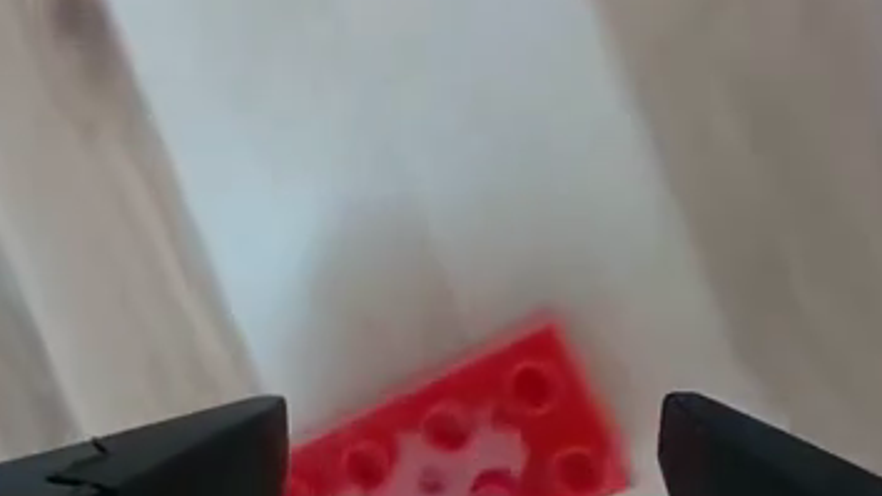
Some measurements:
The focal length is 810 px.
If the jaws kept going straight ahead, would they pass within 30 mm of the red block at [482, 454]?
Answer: yes
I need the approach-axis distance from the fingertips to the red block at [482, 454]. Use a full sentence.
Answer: The forward offset of the red block at [482, 454] from the gripper's fingertips along the gripper's pointing direction is 2.6 cm.
